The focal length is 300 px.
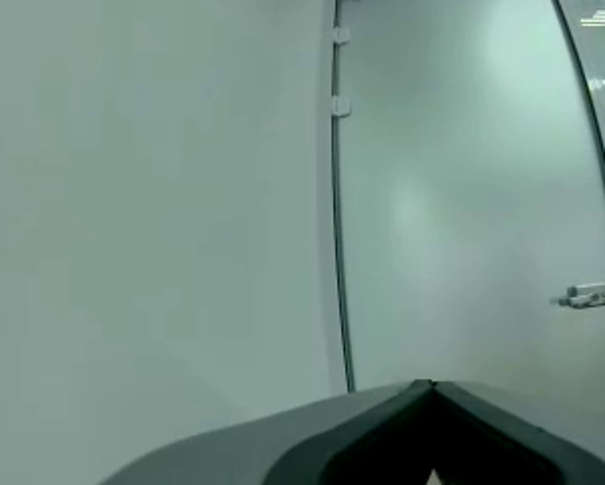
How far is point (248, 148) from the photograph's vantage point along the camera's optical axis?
41.17 inches

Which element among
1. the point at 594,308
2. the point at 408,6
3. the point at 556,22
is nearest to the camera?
the point at 594,308

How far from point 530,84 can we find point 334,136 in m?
0.687

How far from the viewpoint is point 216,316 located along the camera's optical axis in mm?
837

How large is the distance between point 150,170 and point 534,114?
106.5 cm

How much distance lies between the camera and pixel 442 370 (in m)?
0.767

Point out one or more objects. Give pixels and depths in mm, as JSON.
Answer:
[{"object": "door", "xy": [462, 192], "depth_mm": 787}]

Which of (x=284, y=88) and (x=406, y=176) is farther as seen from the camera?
(x=284, y=88)

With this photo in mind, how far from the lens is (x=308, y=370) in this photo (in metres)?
0.940

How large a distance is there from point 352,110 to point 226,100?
41.5cm

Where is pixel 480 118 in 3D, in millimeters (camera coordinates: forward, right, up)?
(778, 523, 398)

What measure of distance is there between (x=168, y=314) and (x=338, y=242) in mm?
517

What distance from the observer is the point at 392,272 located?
0.873m

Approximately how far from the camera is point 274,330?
0.995 m

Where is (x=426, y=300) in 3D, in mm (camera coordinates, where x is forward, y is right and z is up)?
(812, 347, -173)

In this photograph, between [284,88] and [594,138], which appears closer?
[594,138]

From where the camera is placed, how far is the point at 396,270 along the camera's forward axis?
0.867 metres

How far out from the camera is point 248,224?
100.6cm
